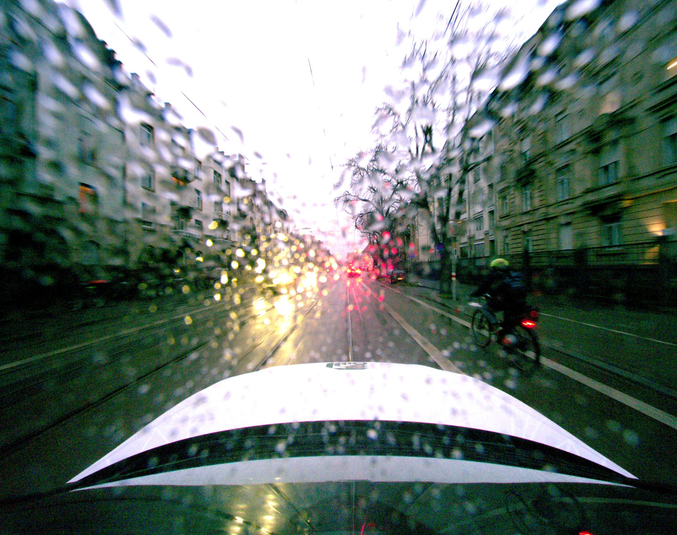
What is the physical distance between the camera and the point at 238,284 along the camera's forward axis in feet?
84.2

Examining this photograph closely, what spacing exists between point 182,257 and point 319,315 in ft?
79.6

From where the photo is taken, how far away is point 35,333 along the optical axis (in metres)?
6.82

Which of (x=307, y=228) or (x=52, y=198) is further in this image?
(x=307, y=228)

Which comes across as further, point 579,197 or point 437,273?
point 437,273

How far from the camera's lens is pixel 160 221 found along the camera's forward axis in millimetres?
23360

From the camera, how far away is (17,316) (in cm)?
835

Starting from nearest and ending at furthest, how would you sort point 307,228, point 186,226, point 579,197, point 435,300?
point 435,300, point 579,197, point 186,226, point 307,228

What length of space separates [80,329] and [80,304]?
4208 millimetres

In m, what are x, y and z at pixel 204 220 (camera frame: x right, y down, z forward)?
(-16.83, -5.47, 30.82)

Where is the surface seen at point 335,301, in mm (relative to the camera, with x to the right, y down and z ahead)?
(-358, 1592, 11367)

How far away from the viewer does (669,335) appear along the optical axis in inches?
200

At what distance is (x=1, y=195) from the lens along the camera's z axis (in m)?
11.1

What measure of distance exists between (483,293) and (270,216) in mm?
57158

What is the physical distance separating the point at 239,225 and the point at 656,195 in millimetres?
42720

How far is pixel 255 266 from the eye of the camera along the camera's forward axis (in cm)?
3260

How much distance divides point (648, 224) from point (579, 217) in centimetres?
380

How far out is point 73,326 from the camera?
25.2 feet

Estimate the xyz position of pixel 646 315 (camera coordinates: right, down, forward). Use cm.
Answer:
(804, 129, 671)

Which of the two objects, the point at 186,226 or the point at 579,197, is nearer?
the point at 579,197

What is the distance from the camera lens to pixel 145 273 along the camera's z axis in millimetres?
14176

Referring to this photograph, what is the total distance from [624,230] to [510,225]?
9.14 meters

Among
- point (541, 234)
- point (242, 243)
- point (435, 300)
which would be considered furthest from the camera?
point (242, 243)
